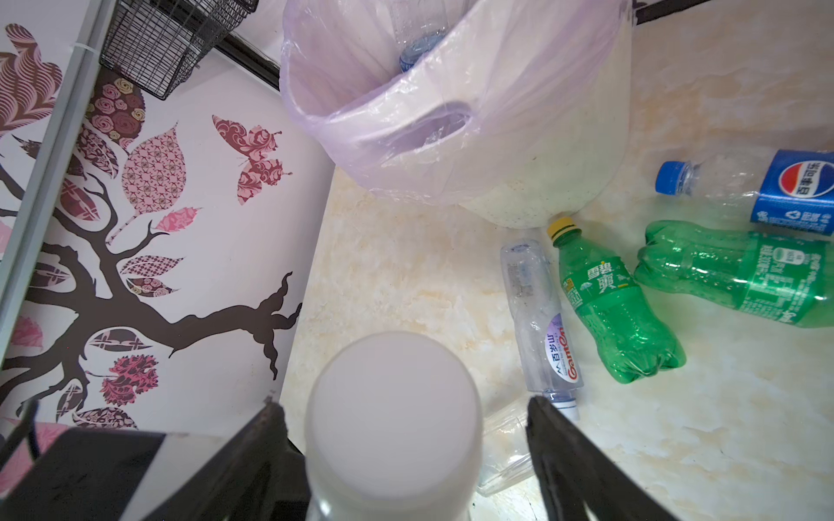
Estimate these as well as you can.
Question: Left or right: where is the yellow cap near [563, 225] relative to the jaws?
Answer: right

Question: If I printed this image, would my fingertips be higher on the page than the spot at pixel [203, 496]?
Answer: Yes.

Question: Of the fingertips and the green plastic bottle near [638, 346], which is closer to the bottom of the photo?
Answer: The fingertips.

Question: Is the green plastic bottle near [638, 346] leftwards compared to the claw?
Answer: No.

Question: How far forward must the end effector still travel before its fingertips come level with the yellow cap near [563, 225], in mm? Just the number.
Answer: 242

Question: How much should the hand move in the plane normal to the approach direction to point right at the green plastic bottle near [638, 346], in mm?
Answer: right by 205, down by 97

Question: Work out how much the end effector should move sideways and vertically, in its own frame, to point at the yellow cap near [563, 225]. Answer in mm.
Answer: right by 183, down by 40

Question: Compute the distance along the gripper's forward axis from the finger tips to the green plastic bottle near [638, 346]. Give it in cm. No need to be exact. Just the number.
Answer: 13

